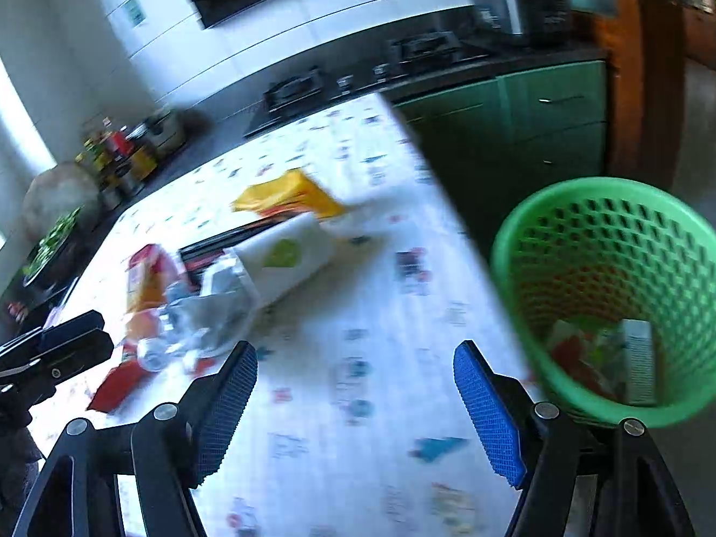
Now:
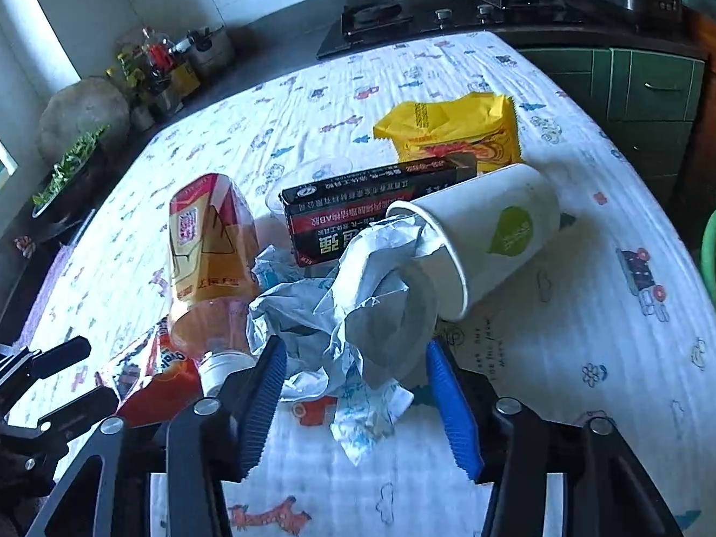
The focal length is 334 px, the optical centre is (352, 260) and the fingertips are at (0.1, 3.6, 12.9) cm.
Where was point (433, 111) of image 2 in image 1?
[265, 188]
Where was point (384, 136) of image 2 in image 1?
[238, 209]
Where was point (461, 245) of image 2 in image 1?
[250, 266]
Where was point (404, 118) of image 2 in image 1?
[249, 196]
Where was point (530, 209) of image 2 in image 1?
[299, 238]
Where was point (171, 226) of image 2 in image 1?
[126, 278]
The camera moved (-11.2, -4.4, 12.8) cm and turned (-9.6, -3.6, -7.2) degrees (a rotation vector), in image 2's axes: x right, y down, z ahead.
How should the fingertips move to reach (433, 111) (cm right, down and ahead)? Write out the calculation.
In image 1: (265, 188)
Lens distortion: too large to triangulate
Depth by eye ≈ 19.9 cm
Right of the camera ≈ 5.3 cm
Down from the camera ≈ -9.7 cm
From the fingertips = (right, down, depth) − fingertips = (5.3, -9.7, 19.9) − (0.1, 3.6, 12.9) = (5.2, -13.3, 7.0) cm
Between the fingers? no
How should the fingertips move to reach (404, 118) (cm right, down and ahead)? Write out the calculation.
In image 1: (249, 196)
Lens distortion: too large to triangulate
Depth by eye ≈ 20.4 cm
Right of the camera ≈ 3.4 cm
Down from the camera ≈ -9.3 cm
From the fingertips = (right, down, depth) − fingertips = (3.4, -9.3, 20.4) − (0.1, 3.6, 12.9) = (3.3, -12.9, 7.5) cm
Between the fingers? no
